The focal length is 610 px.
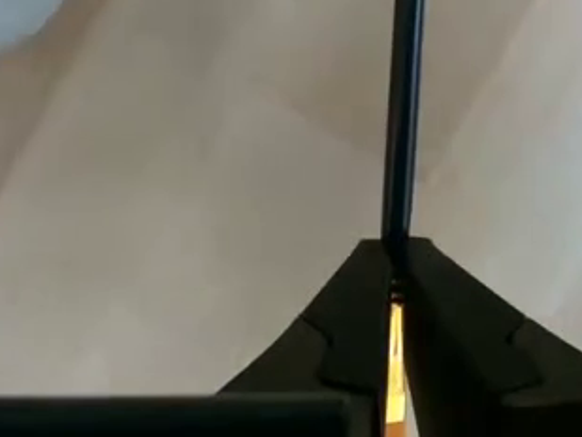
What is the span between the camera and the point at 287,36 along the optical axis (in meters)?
0.129

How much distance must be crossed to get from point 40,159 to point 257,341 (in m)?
0.062

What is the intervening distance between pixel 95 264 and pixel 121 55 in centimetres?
4.6

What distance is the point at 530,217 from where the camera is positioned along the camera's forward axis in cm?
14.2

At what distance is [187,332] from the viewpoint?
14.5cm

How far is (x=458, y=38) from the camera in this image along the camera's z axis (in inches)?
5.14

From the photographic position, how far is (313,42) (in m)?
0.129

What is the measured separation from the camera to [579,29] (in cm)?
13.1

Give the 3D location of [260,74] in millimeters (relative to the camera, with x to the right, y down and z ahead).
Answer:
(-6, -31, 131)

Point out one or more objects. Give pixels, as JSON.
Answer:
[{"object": "thin dark brush", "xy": [405, 44]}]

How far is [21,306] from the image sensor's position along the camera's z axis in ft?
0.464

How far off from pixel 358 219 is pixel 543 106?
0.050 meters

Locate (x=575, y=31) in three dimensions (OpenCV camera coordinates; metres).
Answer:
(0.065, -0.042, 0.131)

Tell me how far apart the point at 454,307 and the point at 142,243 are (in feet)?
0.266

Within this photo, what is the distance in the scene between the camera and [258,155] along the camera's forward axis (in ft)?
0.444
